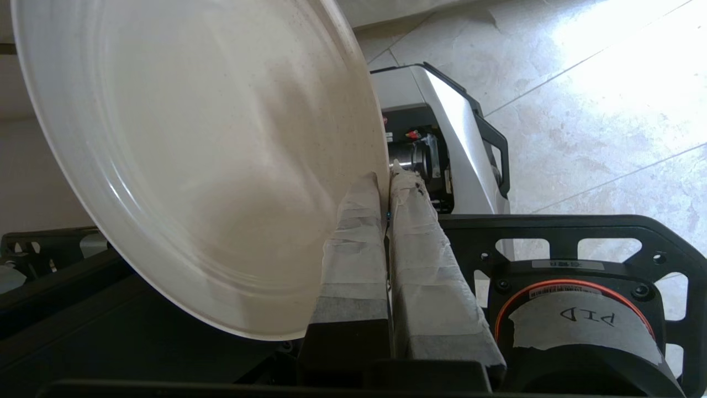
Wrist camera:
Prompt: depth of point (669,115)
Measure in inches. Number only.
Response: 34.3

Prompt: Roughly how far is point (538,116) from point (554,21) in the actual scene? Measure in inches. Number only.
Response: 9.5

Prompt: Need depth of point (468,43) from the camera. Measure in inches. Number only.
Response: 38.7

Prompt: dist point (519,135) to point (468,43)? Measure in inches. Number only.
Response: 11.6

Prompt: the camera and point (611,168) more than 30 in apart? Reply YES or NO.
Response: YES

Prompt: What is the distance between the camera and point (519,135)? Measure in inches. Number only.
Response: 40.0

Prompt: please estimate depth for point (538,116)
Measure in inches. Number only.
Response: 38.6

Prompt: Between point (467,69) and point (611,168), what's the distance? Measure in inches. Number only.
Response: 18.8

